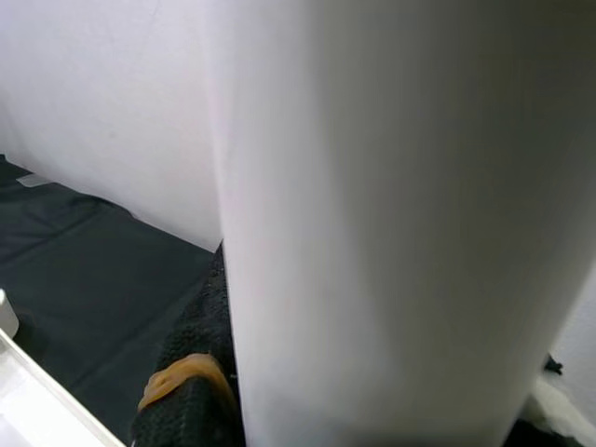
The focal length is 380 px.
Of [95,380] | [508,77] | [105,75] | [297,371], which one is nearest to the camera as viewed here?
[508,77]

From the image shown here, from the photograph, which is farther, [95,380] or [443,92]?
[95,380]

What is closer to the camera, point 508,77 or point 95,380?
point 508,77

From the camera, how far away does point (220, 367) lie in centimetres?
6.7

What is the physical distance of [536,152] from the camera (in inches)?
1.64

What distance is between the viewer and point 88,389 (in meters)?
0.31

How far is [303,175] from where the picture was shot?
4.7 centimetres

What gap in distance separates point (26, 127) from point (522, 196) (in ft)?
3.24

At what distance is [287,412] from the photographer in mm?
64

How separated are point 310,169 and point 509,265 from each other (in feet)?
0.09

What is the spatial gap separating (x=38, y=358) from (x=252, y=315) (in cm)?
38.8

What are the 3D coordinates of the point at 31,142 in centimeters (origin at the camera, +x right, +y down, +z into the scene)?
(-57.6, -16.2, 81.2)

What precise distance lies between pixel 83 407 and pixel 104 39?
0.46m

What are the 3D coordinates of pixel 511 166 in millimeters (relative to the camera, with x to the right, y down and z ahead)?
(24, -6, 42)

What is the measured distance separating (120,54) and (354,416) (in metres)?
0.57

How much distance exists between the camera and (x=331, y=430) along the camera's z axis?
63mm

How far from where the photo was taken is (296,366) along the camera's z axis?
0.06 m

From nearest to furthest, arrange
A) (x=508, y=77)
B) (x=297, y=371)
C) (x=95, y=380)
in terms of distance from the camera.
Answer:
(x=508, y=77) → (x=297, y=371) → (x=95, y=380)

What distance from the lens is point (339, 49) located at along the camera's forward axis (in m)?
0.04

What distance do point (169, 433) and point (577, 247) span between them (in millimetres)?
68

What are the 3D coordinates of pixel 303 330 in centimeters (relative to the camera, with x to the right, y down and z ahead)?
(0.1, 1.7, 5.6)

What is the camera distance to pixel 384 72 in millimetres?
40

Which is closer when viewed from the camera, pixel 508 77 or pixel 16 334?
pixel 508 77
